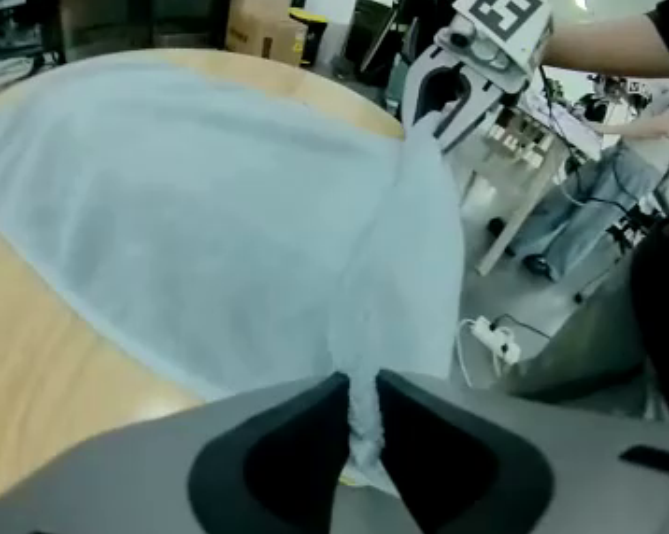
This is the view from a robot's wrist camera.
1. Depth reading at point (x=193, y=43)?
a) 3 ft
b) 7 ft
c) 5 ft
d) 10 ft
b
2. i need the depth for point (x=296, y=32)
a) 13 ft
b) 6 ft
b
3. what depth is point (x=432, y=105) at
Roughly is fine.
1 ft
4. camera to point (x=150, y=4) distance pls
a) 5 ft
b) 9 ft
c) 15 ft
a
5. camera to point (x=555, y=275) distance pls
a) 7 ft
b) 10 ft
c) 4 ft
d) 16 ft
c
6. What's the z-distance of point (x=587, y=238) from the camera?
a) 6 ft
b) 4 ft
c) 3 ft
b
